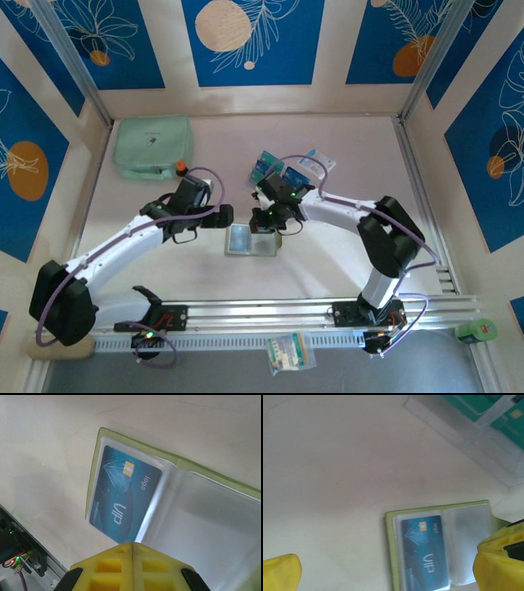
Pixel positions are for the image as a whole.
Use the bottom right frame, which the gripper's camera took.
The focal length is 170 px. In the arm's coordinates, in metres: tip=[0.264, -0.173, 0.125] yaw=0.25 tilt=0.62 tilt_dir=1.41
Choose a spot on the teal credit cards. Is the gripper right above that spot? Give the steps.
Teal credit cards: at (467, 401)
Where the gripper would land: (359, 539)
Offset right in the image ~ 0.127 m
Offset up in the image ~ 0.167 m
Image right, in the arm's axes = (cos(yaw), sin(yaw)) = (cos(0.25), sin(0.25)) = (0.969, 0.247)
Image up, in the arm's axes = (-sin(yaw), cos(yaw)) = (-0.247, 0.969)
Move = offset right * image right + offset up * image up = 0.127 * (0.969, 0.247) + 0.167 * (-0.247, 0.969) = (0.082, 0.193) m
Goal = tip + move = (0.264, -0.173) + (0.082, 0.193) = (0.346, 0.020) m
Length of the move = sqrt(0.082**2 + 0.193**2) = 0.210 m
Lined up (within 0.02 m)? 0.210 >= 0.02, so no
